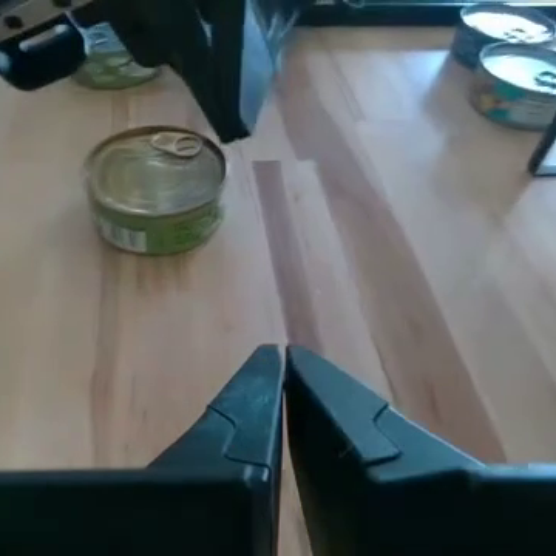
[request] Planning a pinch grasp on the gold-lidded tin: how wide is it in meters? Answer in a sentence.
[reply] The physical width of the gold-lidded tin comes out to 0.076 m.
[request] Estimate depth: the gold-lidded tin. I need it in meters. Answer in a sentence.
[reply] Measured from the camera, the gold-lidded tin is 0.287 m away.
